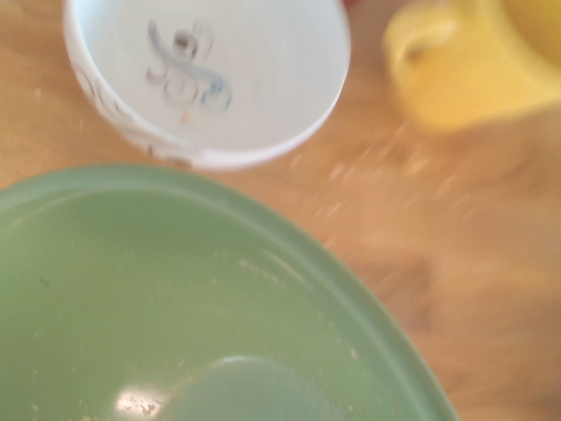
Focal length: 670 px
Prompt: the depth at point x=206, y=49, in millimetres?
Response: 379 millimetres.

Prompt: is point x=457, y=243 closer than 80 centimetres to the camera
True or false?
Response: True.

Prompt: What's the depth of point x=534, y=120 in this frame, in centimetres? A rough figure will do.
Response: 49 centimetres.

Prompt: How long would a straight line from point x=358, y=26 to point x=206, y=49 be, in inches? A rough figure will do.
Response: 4 inches.

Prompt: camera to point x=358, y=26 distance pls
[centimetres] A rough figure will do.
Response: 44 centimetres.

